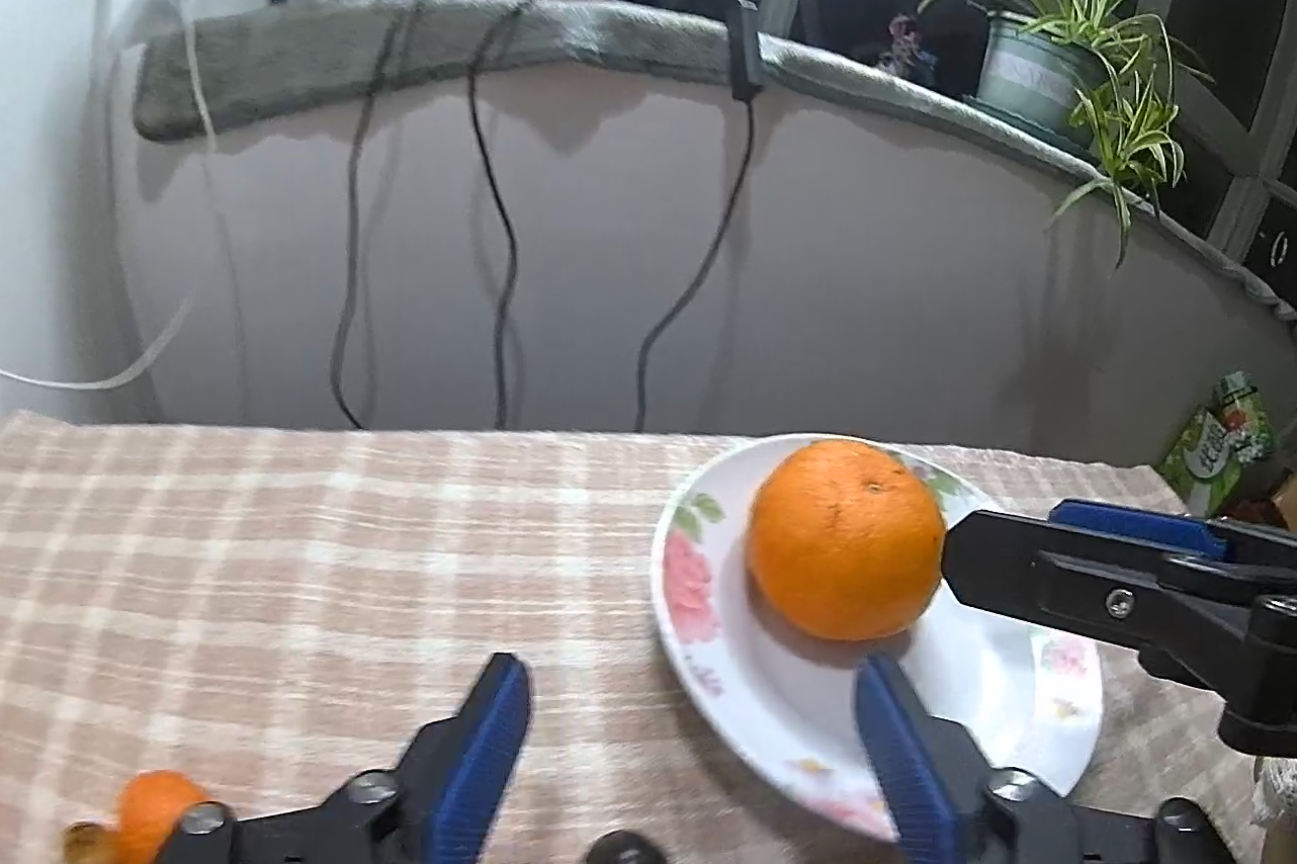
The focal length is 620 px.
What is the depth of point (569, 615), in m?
0.214
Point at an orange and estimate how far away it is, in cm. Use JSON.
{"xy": [843, 544], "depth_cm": 18.8}
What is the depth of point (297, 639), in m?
0.177
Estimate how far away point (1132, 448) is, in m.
0.680
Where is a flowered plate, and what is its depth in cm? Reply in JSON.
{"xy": [775, 690], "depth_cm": 19.9}
